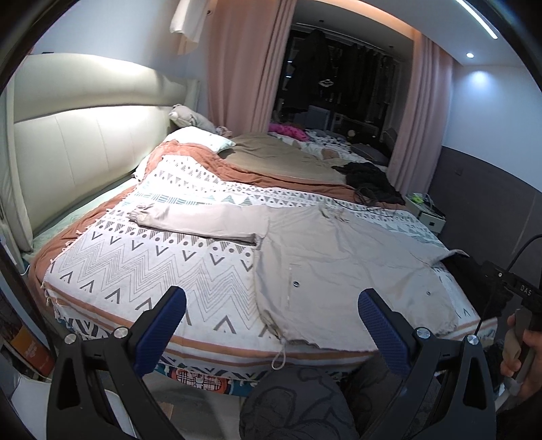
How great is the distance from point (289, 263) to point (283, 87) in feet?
7.105

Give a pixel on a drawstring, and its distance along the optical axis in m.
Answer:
[279, 357], 0.333 m

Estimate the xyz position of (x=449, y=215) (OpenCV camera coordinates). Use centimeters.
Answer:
(184.0, -15.3, 155.5)

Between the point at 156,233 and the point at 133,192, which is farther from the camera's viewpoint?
the point at 133,192

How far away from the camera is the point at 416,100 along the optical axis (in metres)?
1.334

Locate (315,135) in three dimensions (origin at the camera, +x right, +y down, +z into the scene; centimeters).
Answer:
(50.5, -104.8, 213.6)

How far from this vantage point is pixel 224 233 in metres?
0.637

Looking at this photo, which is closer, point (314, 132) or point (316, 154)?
point (316, 154)

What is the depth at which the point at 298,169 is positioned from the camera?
1.386 meters

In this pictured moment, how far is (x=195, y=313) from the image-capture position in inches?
14.44

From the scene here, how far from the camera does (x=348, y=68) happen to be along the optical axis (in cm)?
166.1

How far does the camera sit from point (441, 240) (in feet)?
5.354

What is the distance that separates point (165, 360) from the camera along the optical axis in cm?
32.0

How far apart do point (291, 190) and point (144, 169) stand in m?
0.816

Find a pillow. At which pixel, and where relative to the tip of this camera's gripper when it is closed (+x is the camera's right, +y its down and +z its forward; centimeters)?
[200, 139], offset (-41.8, -58.1, 100.2)

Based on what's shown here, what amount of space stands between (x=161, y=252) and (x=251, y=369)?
36.0 cm

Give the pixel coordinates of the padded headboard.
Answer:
(85, 146)

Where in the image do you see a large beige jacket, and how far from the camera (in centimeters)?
(339, 257), 64.2 centimeters

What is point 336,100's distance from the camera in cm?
226.8

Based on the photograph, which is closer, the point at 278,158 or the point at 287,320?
the point at 287,320

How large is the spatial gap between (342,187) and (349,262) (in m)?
0.742

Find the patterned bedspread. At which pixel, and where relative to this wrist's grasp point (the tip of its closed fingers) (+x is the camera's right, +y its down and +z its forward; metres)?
(146, 264), offset (-0.301, 0.049, 0.314)
